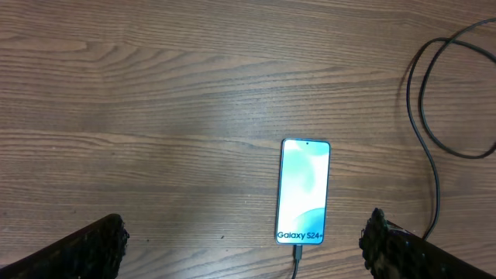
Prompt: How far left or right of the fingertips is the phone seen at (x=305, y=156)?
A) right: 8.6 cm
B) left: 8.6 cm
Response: A

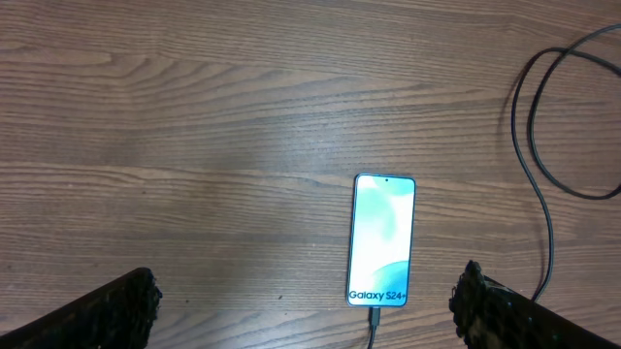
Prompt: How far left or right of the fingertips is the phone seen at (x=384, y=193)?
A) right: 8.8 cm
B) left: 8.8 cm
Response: A

